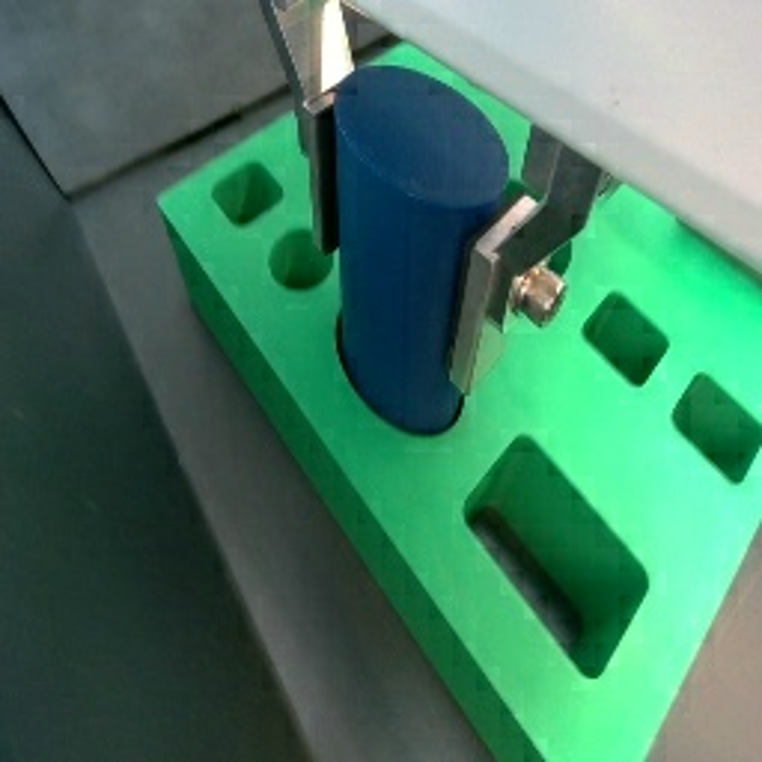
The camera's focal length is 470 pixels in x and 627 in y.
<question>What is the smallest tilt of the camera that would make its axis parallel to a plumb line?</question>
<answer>about 34 deg</answer>
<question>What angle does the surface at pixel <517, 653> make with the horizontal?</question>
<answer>about 1 deg</answer>
